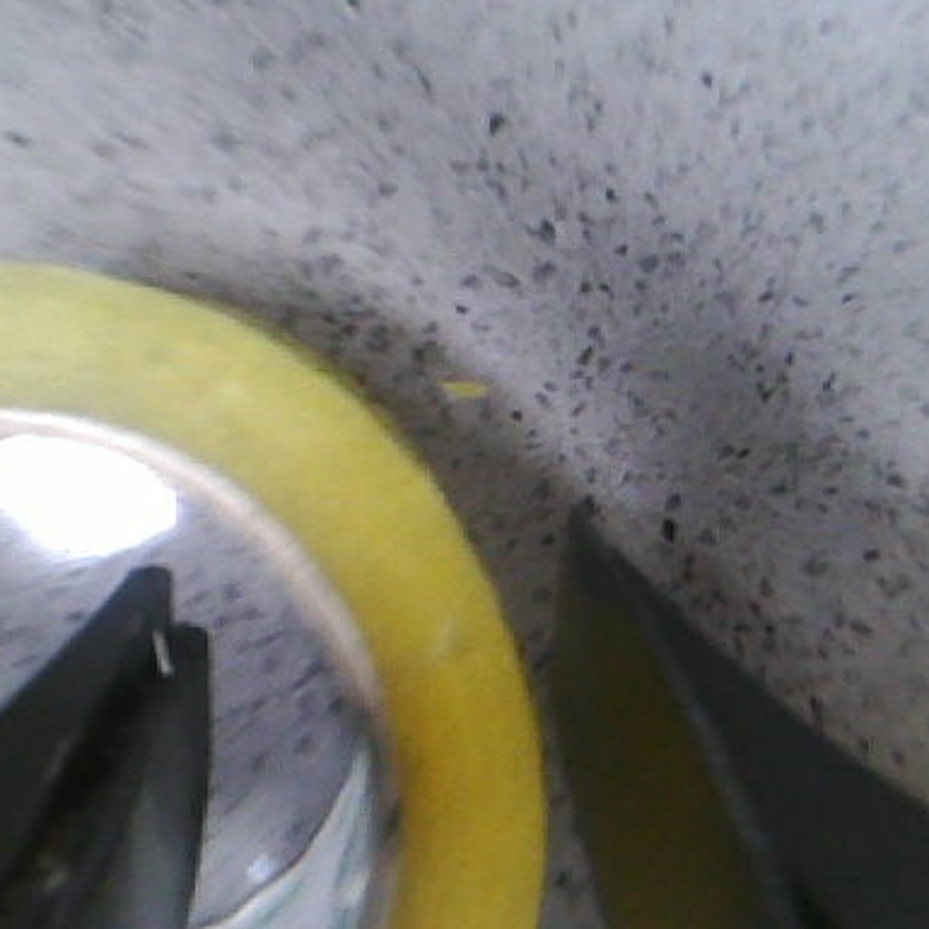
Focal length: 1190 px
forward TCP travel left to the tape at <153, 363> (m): 0.011
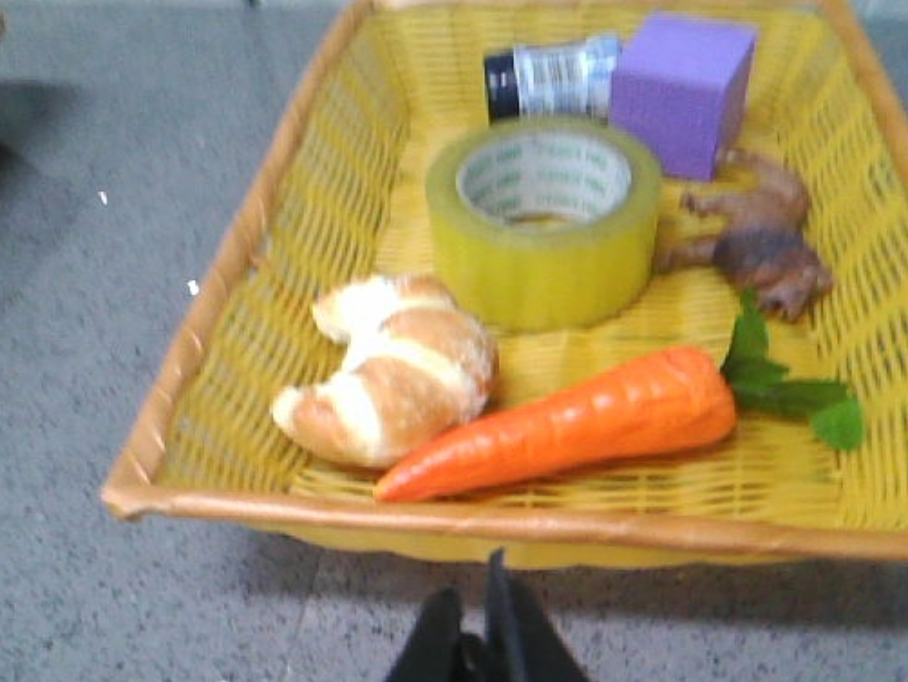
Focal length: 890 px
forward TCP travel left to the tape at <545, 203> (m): 0.374
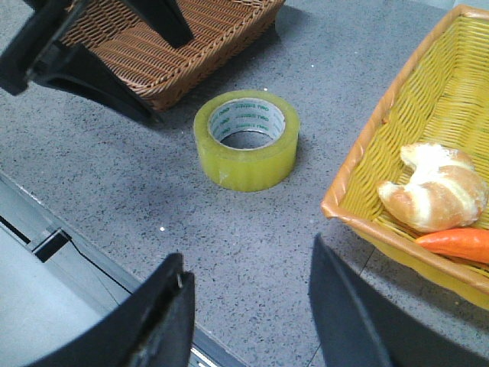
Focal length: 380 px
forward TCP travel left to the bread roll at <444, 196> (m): 0.190
